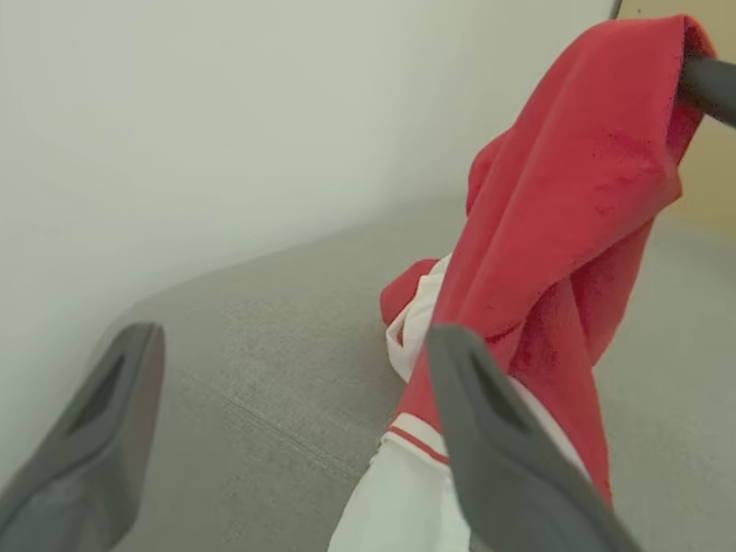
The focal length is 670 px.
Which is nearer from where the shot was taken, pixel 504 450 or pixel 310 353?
pixel 504 450

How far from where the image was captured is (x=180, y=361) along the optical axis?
1.789ft

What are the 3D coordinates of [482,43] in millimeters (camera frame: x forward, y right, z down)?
(1172, 200, -406)

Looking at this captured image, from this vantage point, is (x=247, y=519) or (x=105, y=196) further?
(x=105, y=196)

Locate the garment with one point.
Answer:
(582, 187)

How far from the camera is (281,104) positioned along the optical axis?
2.626 feet

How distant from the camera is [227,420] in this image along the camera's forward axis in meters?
0.51

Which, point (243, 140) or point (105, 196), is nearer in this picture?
point (105, 196)

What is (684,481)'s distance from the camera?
0.54 metres

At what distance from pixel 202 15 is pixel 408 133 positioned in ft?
1.63

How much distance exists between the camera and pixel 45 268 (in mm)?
614

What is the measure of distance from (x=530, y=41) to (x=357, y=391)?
3.392ft

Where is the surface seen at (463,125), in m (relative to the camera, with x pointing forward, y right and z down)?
(1.243, 0.175, -0.278)

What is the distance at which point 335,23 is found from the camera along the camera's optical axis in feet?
2.68

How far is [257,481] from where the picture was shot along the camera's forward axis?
1.589ft

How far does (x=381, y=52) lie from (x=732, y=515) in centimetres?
68.5

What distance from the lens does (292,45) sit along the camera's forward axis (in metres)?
0.77

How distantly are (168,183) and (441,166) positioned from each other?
2.141ft
